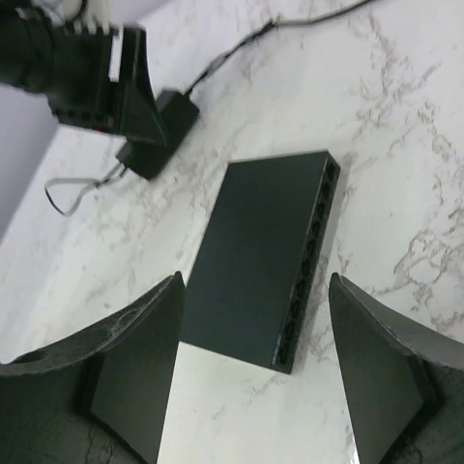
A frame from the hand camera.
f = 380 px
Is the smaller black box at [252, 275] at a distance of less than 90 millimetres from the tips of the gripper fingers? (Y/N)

N

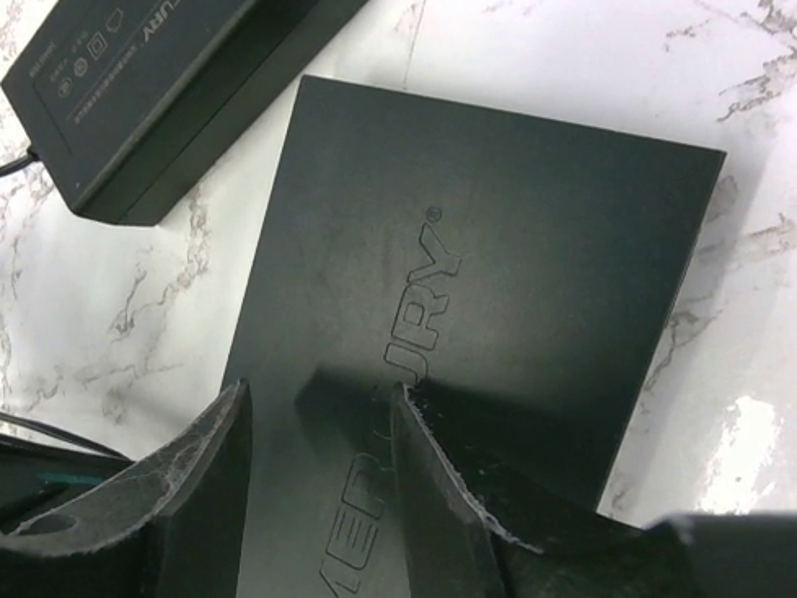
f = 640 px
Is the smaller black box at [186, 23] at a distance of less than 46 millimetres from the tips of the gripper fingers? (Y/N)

N

